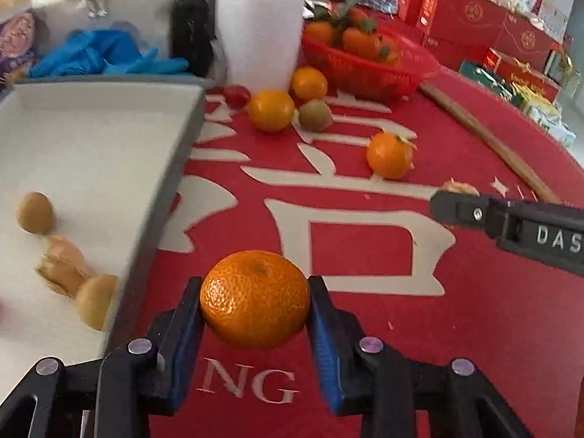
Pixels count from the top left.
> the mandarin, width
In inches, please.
To grasp the mandarin, the gripper must open about 1.4 inches.
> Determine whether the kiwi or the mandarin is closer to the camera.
For the kiwi versus the mandarin, closer to the camera is the mandarin.
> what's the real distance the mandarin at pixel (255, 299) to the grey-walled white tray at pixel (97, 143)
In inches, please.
Measured point to point, the mandarin and the grey-walled white tray are 7.8 inches apart.
